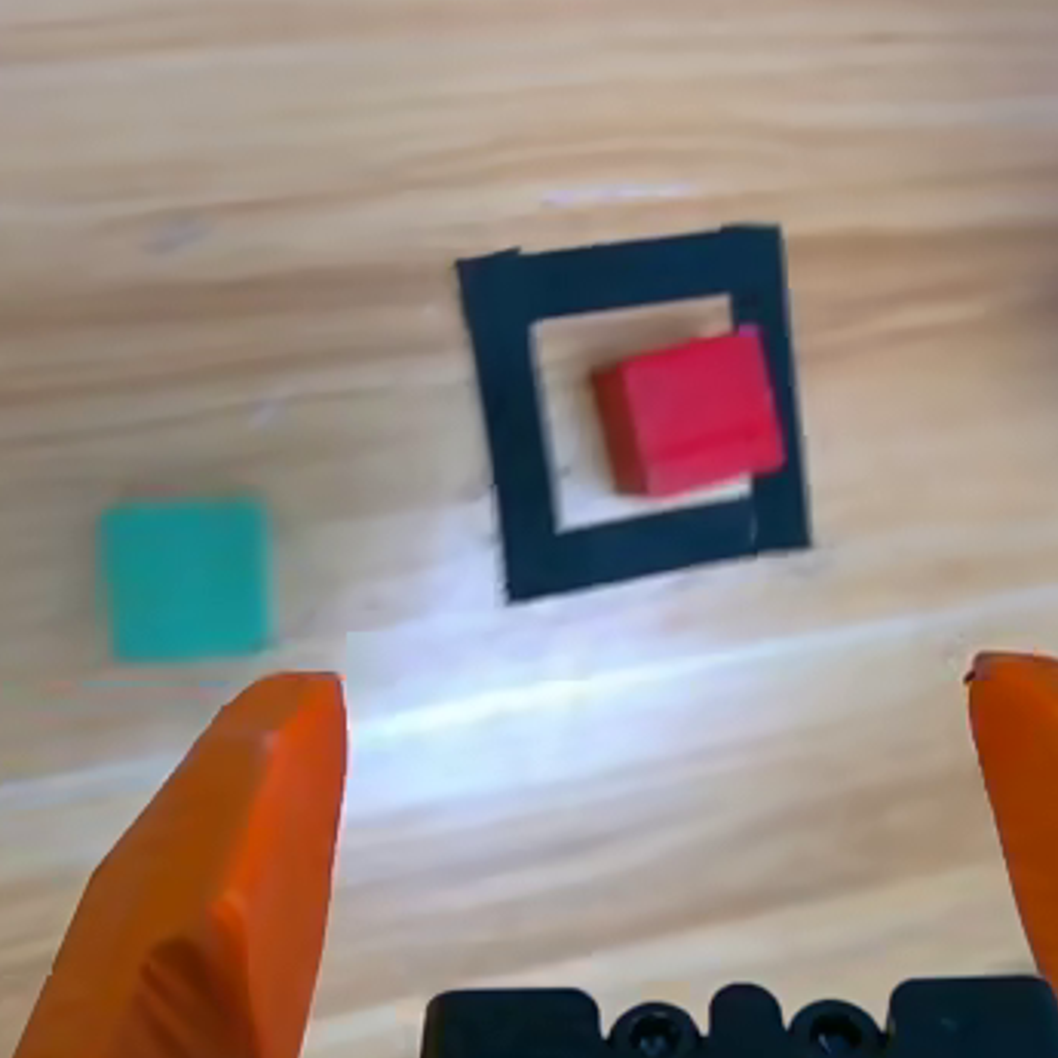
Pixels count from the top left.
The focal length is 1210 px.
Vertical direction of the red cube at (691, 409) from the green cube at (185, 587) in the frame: up
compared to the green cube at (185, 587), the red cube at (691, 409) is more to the right in this shot.
